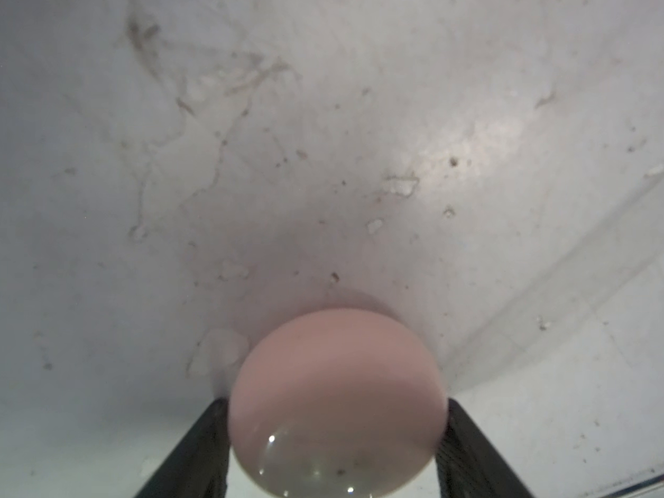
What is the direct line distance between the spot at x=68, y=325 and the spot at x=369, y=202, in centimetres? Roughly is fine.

7

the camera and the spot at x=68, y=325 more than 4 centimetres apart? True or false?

true

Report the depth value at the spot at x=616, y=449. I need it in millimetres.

127

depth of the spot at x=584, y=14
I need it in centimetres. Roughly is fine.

6

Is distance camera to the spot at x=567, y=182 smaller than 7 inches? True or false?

true

